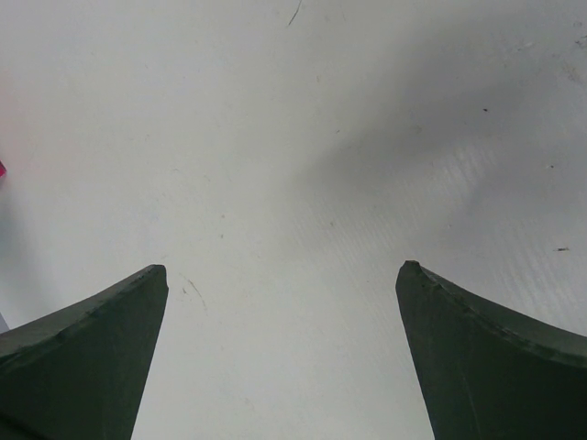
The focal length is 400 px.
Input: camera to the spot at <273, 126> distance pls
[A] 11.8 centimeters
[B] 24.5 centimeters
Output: [B] 24.5 centimeters
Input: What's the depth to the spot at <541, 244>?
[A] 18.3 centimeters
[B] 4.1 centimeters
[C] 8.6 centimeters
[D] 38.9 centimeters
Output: [A] 18.3 centimeters
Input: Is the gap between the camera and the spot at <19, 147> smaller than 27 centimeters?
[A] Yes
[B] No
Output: [B] No
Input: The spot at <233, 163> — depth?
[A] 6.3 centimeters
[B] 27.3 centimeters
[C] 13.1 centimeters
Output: [B] 27.3 centimeters
